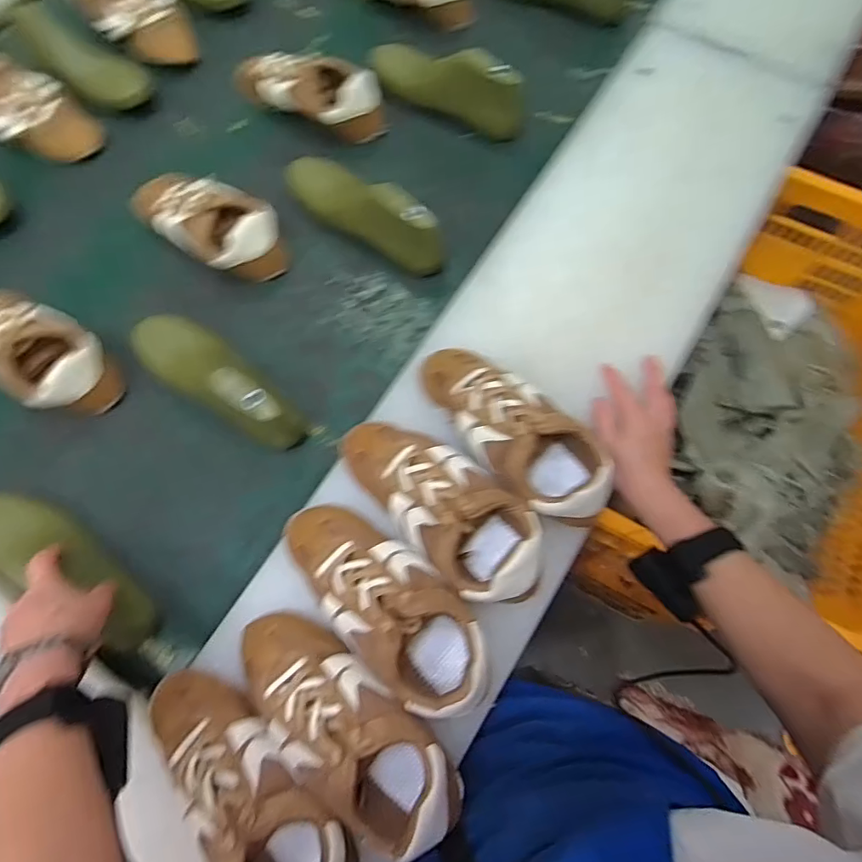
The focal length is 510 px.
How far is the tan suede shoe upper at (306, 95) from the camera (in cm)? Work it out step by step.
Edge pixels: (237, 67), (386, 130)
Real span across the view ≈ 21.7 cm
Span in the image = √((386 - 237)² + (130 - 67)²) = 162 px
Distance from the camera = focal length · real span / span in the image = 510 · 21.7 / 162 = 68.3 cm
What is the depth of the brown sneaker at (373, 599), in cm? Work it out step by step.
Edge pixels: (300, 511), (477, 702)
Real span across the view ≈ 22.5 cm
Span in the image = √((477 - 300)² + (702 - 511)²) = 260 px
Distance from the camera = focal length · real span / span in the image = 510 · 22.5 / 260 = 44.1 cm
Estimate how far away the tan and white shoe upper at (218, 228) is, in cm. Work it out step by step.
Edge pixels: (135, 191), (288, 265)
Real span across the view ≈ 20.8 cm
Span in the image = √((288 - 135)² + (265 - 191)²) = 170 px
Distance from the camera = focal length · real span / span in the image = 510 · 20.8 / 170 = 62.4 cm
